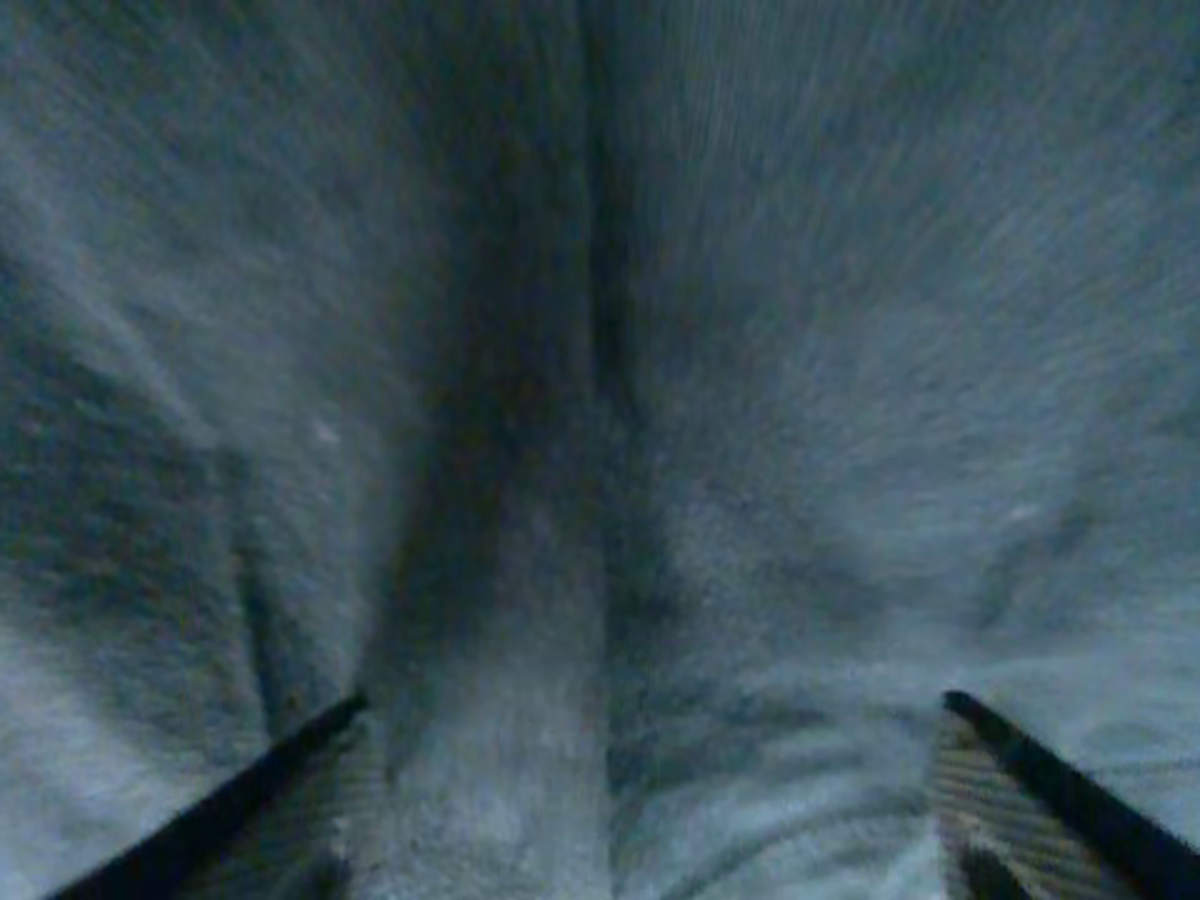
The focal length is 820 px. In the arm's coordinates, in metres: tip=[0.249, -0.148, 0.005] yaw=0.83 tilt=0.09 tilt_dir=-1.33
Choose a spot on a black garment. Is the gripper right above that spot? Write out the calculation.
Black garment: pixel (663, 378)
Spot straight below the gripper: (662, 647)
Offset right in the image: about 0.000 m
Offset up in the image: about 0.040 m
Image right, in the arm's axes = (cos(yaw), sin(yaw)) = (cos(0.83), sin(0.83)) = (0.675, 0.738)
Image up, in the arm's axes = (-sin(yaw), cos(yaw)) = (-0.738, 0.675)
Move = offset right * image right + offset up * image up = 0.000 * (0.675, 0.738) + 0.040 * (-0.738, 0.675) = (-0.030, 0.027) m
New position = tip + move = (0.249, -0.148) + (-0.030, 0.027) = (0.219, -0.121) m
Distance to move = sqrt((-0.030)^2 + 0.027^2) = 0.040 m
Lined up (within 0.02 m)? 0.040 >= 0.02, so no
